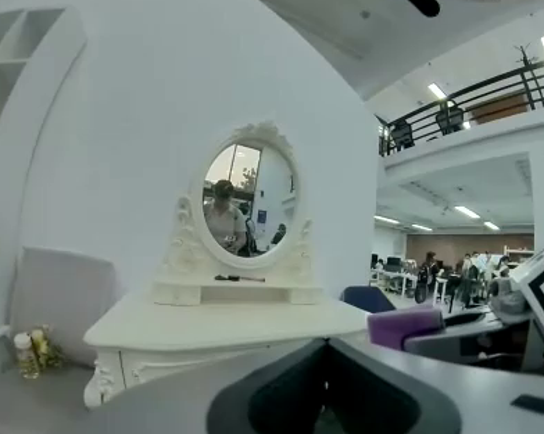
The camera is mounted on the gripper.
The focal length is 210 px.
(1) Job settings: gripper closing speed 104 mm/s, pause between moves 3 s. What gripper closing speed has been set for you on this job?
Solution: 104 mm/s
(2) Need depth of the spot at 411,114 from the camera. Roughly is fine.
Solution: 289 cm
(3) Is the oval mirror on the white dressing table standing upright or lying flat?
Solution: Standing upright
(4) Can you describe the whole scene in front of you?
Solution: A white dressing table with an ornate oval mirror stands against a pale wall, with a thin dark object lying at the foot of the mirror and a light-coloured chair to the left. On the right, the room opens into a busy office-like area with desks and people, below an upper level with a dark railing. A person is reflected in the mirror.
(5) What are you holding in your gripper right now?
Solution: I don't appear to be holding anything in my gripper.
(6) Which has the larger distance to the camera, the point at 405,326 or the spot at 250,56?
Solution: the spot at 250,56
